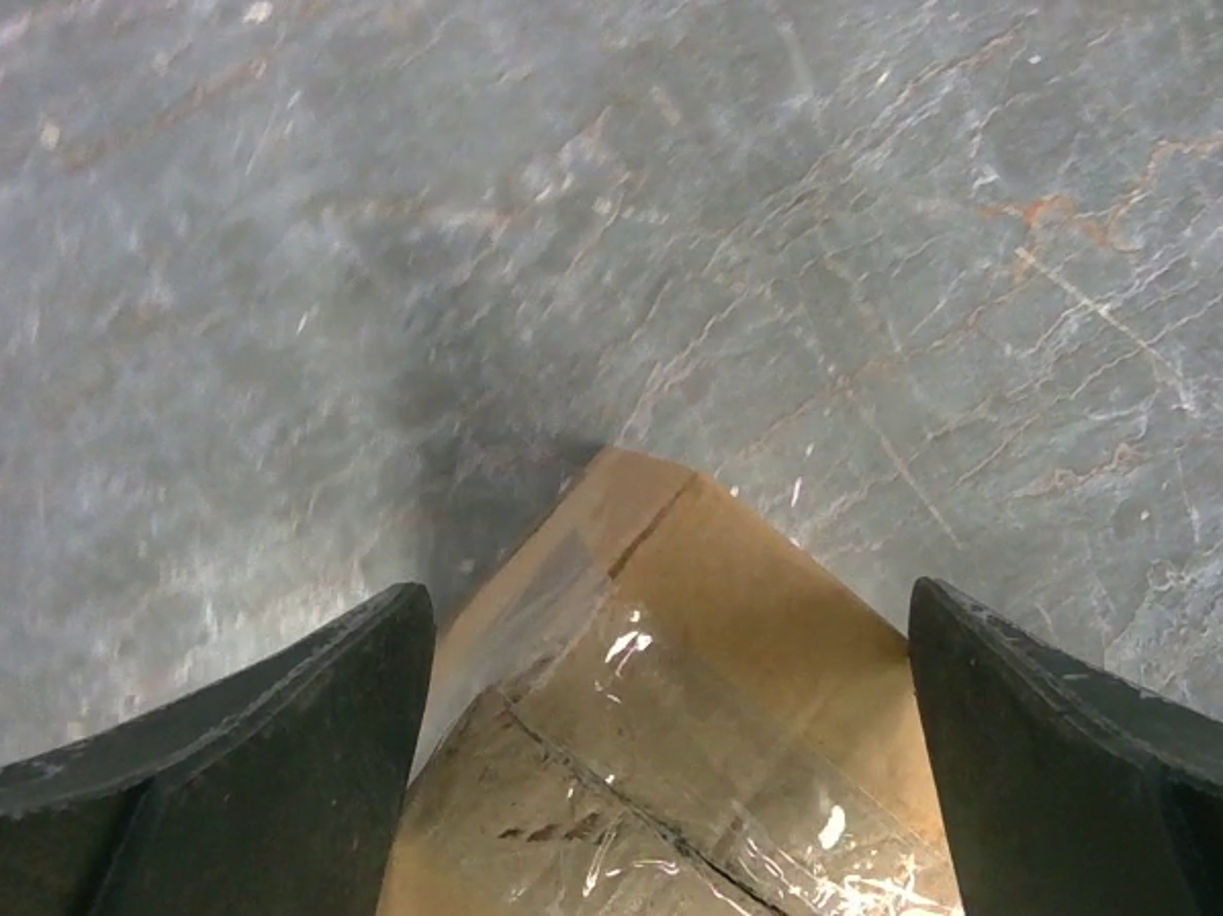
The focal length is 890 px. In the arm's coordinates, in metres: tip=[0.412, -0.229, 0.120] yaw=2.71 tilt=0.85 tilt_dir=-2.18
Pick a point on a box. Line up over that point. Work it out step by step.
Box: at (673, 818)
Going straight down, the gripper lands at: (667, 604)
Error right in the image ≈ -0.002 m
Error up in the image ≈ -0.032 m
Image right, in the arm's axes = (cos(yaw), sin(yaw)) = (cos(2.71), sin(2.71)) = (-0.908, 0.418)
Image up, in the arm's axes = (-sin(yaw), cos(yaw)) = (-0.418, -0.908)
Move = error right × image right + error up × image up = -0.002 × (-0.908, 0.418) + (-0.032) × (-0.418, -0.908) = (0.015, 0.028) m
New position = tip + move = (0.412, -0.229) + (0.015, 0.028) = (0.427, -0.201) m
Distance to move = √(0.015² + 0.028²) = 0.032 m
Already lined up (within 0.02 m)? 0.032 ≥ 0.02, so no
